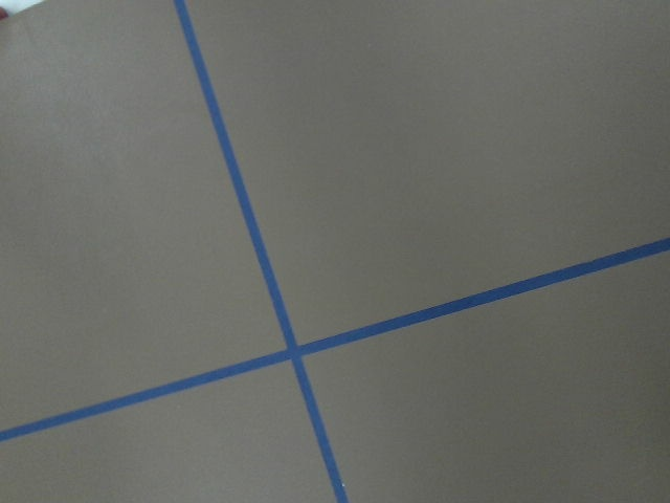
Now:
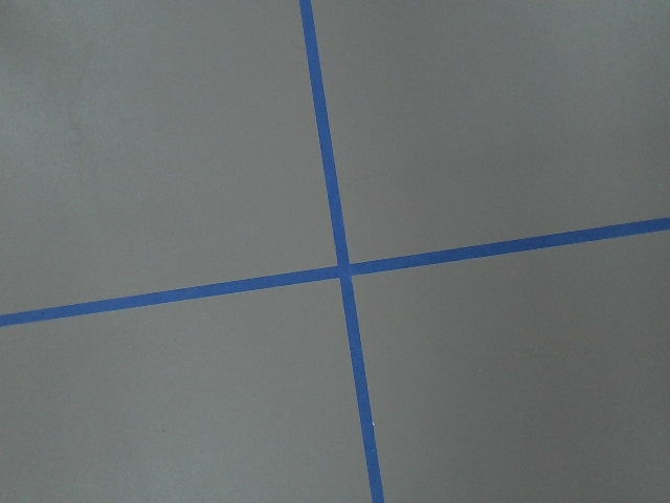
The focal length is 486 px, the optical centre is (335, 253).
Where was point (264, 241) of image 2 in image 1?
[219, 336]
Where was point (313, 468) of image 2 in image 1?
out of view
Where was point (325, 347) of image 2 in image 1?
[288, 423]
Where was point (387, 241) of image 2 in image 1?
[327, 321]
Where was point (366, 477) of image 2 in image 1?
out of view
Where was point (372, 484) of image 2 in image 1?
out of view
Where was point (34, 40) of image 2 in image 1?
out of view
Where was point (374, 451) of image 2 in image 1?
out of view
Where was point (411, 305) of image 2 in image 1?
[359, 376]
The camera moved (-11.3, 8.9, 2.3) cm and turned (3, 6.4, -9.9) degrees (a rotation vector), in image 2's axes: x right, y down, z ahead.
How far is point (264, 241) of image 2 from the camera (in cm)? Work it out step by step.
Same point in image 1: (219, 336)
Lens distortion: small
With the camera's turn undone = (219, 336) rotated by (-3, -6.4, 9.9) degrees = (143, 339)
Parallax in x = 143 - 264 = -121 px
Pixels from centre = 143 - 335 = -192 px
Depth = (focal length * move right - pixels from centre * move ahead) / parallax = (486 * (-11.3) - (-192) * 2.3) / (-121) = (-5491.8 - (-441.6)) / (-121) = -5050.2 / (-121) = 41.7 cm
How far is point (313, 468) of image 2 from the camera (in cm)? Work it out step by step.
Same point in image 1: out of view, so can't triangulate
Estimated depth ≈ 41.2 cm
